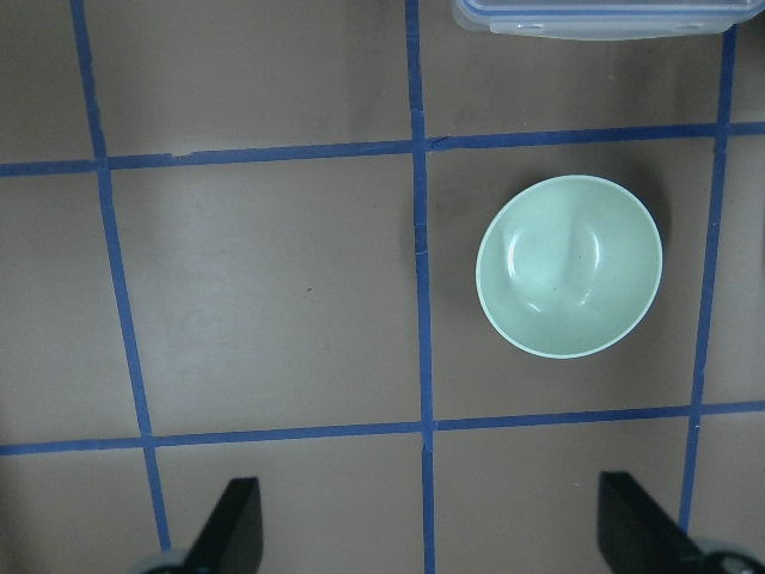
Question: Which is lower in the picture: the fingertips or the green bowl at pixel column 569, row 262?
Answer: The fingertips.

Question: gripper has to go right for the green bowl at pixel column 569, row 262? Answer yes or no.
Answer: Yes.

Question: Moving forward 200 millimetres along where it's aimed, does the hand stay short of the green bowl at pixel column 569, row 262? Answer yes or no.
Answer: Yes.

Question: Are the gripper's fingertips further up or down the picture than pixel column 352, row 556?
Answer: Up.

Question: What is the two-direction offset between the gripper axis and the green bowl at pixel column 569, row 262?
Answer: 136 millimetres to the right, 45 millimetres up.

